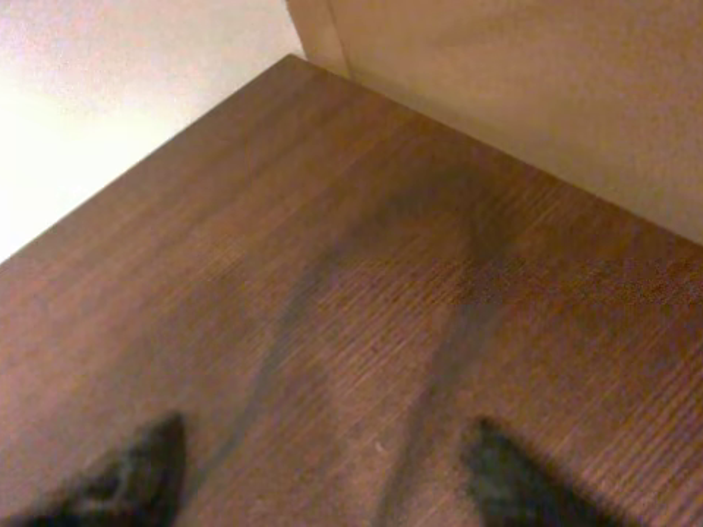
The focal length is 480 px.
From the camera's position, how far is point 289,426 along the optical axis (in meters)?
0.20

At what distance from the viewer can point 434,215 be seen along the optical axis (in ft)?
0.81

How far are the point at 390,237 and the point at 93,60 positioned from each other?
22.9 cm

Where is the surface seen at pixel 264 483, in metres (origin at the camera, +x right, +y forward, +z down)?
(-0.035, 0.191, 0.089)

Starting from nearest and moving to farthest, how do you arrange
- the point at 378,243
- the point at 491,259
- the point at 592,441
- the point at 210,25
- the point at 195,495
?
1. the point at 592,441
2. the point at 195,495
3. the point at 491,259
4. the point at 378,243
5. the point at 210,25

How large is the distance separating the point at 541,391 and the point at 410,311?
0.209 ft

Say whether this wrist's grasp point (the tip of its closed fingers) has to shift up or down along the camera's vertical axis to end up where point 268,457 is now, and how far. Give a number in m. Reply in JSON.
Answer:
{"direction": "down", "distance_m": 0.046}

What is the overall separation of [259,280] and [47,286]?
15.3cm

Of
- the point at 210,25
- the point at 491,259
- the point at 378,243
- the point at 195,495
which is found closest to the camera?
the point at 195,495

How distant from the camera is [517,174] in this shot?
249mm

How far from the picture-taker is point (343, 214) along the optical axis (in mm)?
265

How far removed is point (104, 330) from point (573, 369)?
0.24 metres

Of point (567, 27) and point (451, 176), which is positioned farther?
point (451, 176)

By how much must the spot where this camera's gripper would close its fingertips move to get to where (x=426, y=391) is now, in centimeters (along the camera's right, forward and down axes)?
(3.4, 10.1, 1.8)

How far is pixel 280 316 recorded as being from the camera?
0.24 m

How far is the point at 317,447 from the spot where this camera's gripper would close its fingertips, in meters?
0.11

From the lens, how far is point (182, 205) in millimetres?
307

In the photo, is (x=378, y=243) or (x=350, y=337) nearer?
(x=350, y=337)

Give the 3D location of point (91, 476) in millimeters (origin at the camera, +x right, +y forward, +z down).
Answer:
(-119, 212, 98)

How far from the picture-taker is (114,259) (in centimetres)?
29.4

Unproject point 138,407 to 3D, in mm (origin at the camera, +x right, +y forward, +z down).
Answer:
(-104, 227, 70)

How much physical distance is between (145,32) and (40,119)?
0.293 feet

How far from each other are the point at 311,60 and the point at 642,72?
0.26 m

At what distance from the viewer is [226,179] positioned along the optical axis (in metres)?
0.31

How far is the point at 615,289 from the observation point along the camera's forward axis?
0.20 m

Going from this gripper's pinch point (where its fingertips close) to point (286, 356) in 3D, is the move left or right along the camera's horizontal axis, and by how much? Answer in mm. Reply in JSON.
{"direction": "left", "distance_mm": 27}
